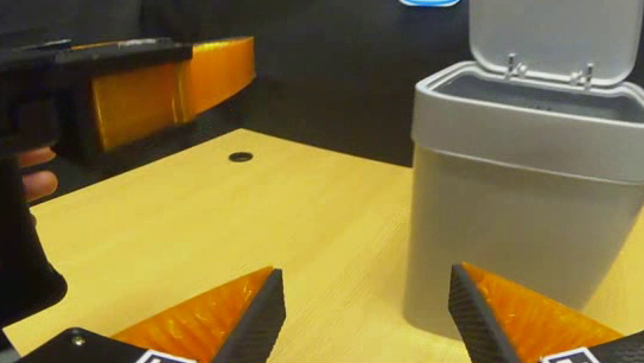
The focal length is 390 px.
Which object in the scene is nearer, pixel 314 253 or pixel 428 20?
pixel 314 253

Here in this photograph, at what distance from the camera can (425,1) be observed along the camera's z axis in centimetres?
53.5

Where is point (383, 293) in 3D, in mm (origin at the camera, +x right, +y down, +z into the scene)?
(66, 149, 417)

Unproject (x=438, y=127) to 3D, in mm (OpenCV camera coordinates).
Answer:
(83, -43, 259)

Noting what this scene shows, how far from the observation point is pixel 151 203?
24.68 inches

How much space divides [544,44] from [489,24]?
7.0 centimetres

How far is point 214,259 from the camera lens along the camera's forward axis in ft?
1.60

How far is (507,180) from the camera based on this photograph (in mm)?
245

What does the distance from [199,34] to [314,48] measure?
0.36 meters

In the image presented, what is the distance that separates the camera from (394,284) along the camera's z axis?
0.43m

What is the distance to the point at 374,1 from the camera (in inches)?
23.68

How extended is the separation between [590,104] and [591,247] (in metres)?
0.20

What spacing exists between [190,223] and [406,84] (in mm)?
463

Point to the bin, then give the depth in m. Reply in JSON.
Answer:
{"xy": [534, 212], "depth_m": 0.243}

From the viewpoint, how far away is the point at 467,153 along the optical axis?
0.25m

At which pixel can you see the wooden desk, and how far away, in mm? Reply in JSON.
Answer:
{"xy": [173, 229], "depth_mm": 553}

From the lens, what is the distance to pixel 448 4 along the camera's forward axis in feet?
1.71

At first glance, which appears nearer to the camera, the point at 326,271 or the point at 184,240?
the point at 326,271

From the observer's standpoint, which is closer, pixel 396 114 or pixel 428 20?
pixel 428 20
